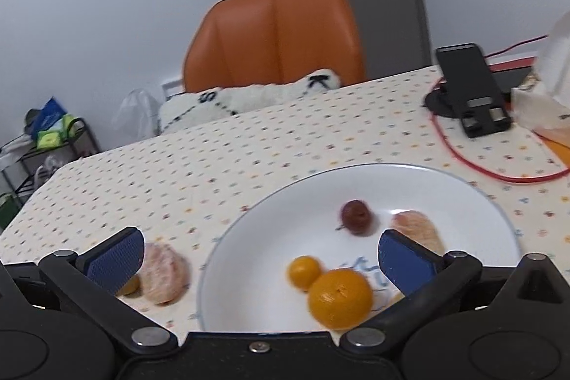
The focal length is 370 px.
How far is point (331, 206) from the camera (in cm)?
29.3
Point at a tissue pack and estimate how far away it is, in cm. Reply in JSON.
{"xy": [563, 93], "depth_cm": 26.0}
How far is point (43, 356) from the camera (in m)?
0.044
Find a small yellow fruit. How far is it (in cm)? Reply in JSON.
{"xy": [303, 273], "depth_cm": 22.8}
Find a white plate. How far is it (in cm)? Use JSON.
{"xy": [239, 261], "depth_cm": 25.9}
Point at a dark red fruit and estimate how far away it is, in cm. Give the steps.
Pixel: (356, 217)
Edge pixels: (356, 199), (356, 235)
Size in pixels = 235 - 199 = 36 px
True size ≈ 2.8 cm
Depth = focal length × true size / size in pixels = 370 × 2.8 / 36 = 28.8 cm
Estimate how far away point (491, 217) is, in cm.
20.5
